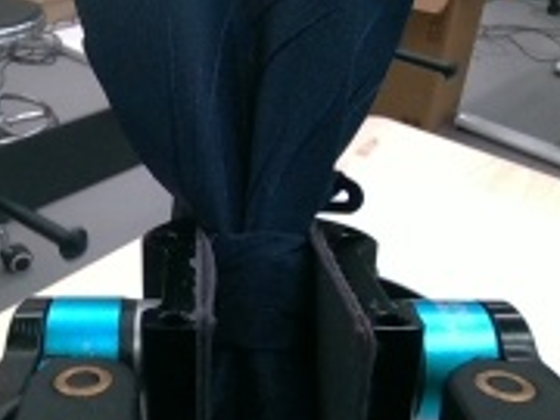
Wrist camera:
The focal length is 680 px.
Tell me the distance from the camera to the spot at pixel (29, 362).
Its depth is about 0.077 metres.
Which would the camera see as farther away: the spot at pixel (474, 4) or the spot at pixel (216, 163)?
The spot at pixel (474, 4).
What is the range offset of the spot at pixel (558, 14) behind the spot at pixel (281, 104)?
Roughly 3.409 metres farther from the camera.
